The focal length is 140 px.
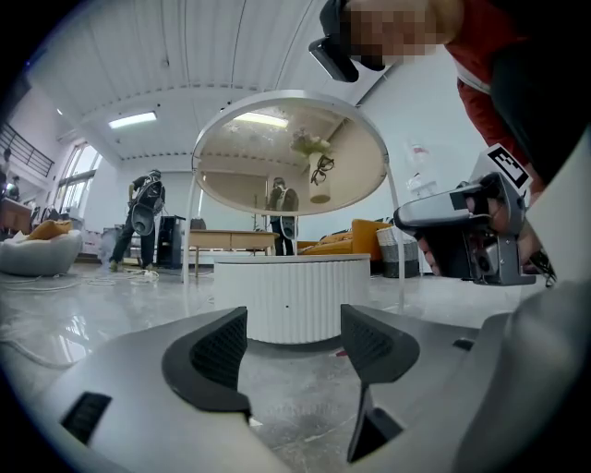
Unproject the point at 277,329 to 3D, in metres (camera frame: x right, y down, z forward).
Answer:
(-0.027, 0.141, 0.193)

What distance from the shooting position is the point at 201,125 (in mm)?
2184

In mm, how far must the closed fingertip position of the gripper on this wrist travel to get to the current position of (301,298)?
95

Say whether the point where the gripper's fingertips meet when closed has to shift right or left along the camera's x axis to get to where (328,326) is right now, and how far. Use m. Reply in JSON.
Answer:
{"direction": "right", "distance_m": 0.045}

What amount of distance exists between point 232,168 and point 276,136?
6.80 inches

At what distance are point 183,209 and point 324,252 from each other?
348.2 cm

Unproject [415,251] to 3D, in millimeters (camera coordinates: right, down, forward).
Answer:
(950, 106, 906)

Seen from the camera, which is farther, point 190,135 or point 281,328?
point 190,135

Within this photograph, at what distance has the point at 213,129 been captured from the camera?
0.205 meters

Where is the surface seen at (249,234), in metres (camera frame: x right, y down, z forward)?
(-0.418, -0.038, 1.255)

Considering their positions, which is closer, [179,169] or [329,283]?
[329,283]

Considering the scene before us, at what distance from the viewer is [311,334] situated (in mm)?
193

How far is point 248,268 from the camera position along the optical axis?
0.679ft

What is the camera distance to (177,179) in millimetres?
2812

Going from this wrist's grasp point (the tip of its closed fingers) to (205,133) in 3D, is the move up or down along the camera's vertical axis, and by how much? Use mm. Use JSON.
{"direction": "up", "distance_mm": 260}

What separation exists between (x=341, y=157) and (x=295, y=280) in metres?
0.312

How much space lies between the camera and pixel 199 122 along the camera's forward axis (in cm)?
209.6

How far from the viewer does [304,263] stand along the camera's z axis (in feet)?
0.660

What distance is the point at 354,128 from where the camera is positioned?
0.216 meters

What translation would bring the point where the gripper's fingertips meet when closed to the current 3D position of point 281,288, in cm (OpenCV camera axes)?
(-2.8, 2.1, 8.8)

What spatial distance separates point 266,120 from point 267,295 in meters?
0.300

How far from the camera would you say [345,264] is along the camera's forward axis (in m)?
0.218

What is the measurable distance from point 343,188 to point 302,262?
0.369m

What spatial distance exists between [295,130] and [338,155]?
127mm

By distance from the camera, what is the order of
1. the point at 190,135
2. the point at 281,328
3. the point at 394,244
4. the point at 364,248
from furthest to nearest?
the point at 190,135 → the point at 364,248 → the point at 394,244 → the point at 281,328

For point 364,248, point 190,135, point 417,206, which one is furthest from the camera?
point 190,135

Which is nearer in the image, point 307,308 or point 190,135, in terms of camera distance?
point 307,308
